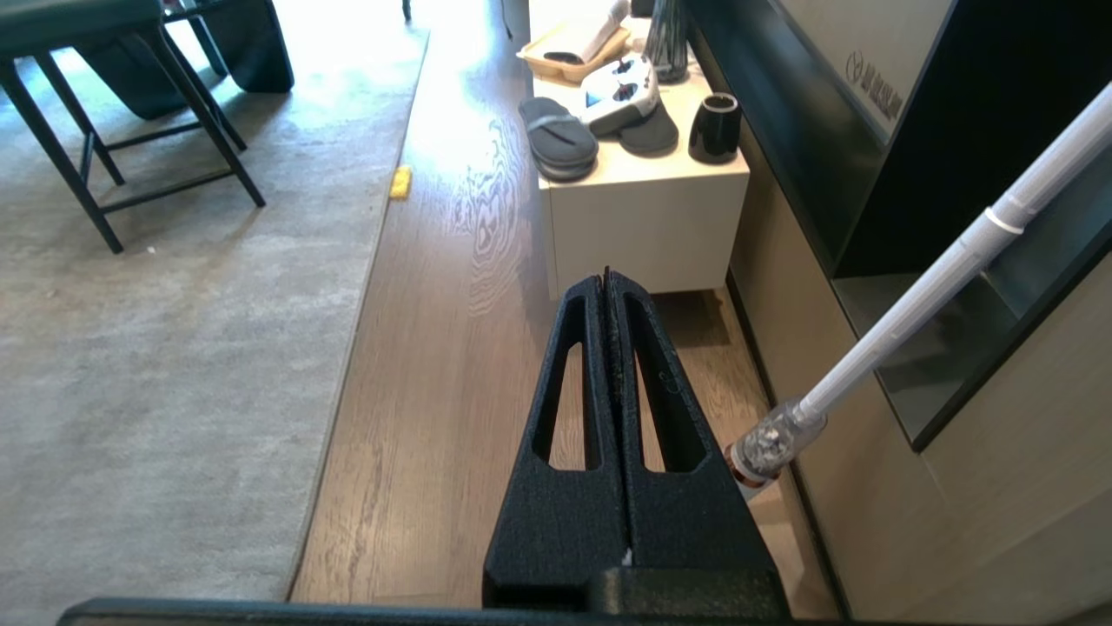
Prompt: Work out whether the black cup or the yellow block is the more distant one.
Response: The yellow block.

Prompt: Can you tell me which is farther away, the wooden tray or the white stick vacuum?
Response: The wooden tray.

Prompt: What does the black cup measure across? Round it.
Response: 8 centimetres.

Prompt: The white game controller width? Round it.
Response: 16 centimetres.

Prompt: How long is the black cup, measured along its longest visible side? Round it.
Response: 12 centimetres.

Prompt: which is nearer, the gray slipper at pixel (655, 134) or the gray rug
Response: The gray slipper.

